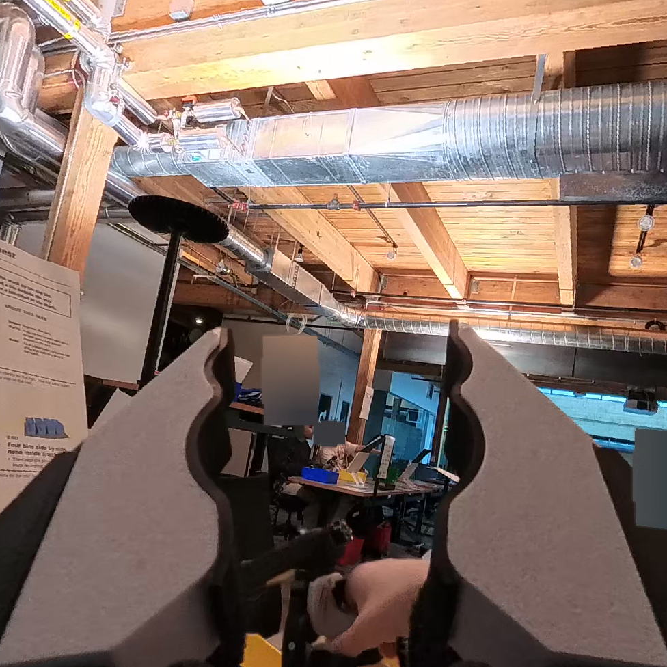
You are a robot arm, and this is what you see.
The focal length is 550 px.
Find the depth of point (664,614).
63 millimeters

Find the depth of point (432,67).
3499 millimeters

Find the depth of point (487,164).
2789 millimeters

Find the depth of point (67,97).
3492 millimeters

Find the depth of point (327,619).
451 millimeters

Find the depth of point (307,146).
3130 millimeters

